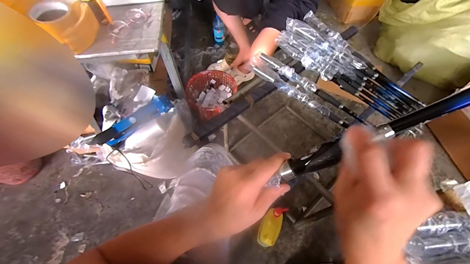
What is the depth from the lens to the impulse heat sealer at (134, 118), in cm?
85.6
